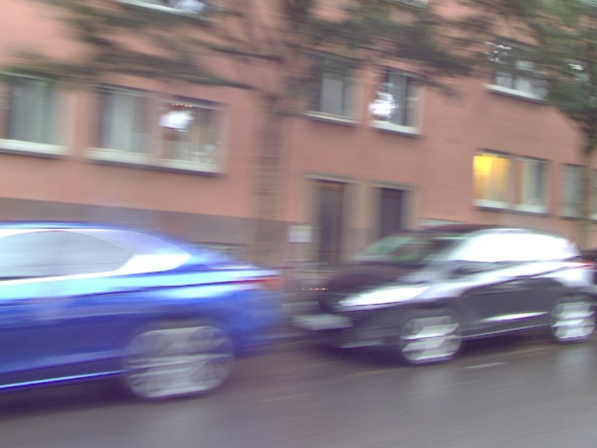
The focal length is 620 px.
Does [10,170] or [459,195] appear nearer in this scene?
[10,170]

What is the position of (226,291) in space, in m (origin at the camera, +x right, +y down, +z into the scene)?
(-0.64, 0.56, 5.41)

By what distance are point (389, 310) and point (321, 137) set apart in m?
7.71

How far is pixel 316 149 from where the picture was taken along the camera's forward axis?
45.2 feet

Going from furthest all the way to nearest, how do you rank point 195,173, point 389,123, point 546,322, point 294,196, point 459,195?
point 459,195 → point 389,123 → point 294,196 → point 195,173 → point 546,322

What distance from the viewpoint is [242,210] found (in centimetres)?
1279

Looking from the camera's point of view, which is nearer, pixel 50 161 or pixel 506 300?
pixel 506 300

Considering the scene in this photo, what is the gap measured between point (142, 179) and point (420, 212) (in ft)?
22.7

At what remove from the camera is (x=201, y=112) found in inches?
636

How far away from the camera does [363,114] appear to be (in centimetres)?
1441

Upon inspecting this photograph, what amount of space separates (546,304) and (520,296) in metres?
0.43

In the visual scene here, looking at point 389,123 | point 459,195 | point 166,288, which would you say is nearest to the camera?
point 166,288

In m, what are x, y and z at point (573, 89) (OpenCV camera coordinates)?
(5.08, -2.43, 12.21)

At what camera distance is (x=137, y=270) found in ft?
16.4

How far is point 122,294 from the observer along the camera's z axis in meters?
4.87

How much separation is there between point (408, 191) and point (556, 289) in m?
7.06

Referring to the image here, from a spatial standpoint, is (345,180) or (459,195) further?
(459,195)

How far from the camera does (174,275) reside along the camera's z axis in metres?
5.16

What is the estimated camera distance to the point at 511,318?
7596mm

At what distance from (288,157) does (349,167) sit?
1620mm

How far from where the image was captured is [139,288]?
5009 mm

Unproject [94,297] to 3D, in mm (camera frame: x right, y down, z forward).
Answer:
(-1585, 553, 4724)

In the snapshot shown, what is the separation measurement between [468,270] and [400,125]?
28.3 ft
